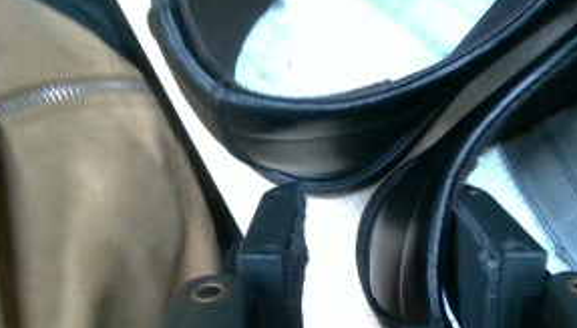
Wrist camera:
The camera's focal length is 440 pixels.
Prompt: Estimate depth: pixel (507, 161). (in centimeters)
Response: 16.6 centimetres

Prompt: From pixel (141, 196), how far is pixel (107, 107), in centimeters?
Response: 5.2 centimetres

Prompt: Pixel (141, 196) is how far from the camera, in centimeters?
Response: 23.1 centimetres

